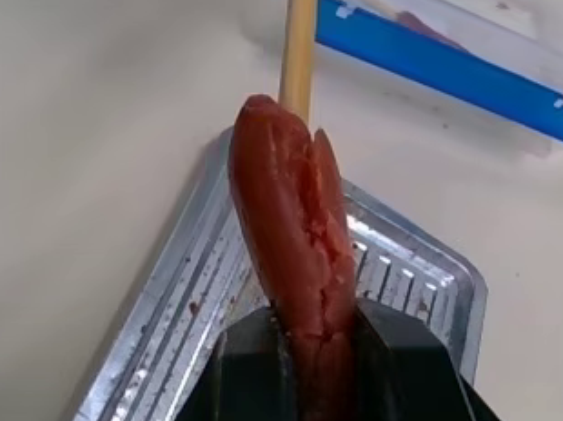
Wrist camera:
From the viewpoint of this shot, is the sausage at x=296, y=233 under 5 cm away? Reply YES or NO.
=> NO.
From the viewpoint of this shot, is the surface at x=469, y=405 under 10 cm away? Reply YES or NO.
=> YES.
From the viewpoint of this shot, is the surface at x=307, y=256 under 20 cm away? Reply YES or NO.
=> YES.
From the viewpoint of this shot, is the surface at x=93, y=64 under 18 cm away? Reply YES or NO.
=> NO.
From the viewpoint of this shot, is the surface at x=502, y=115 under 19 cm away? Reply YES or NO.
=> NO.
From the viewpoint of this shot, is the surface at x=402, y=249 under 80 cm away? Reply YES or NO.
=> YES.
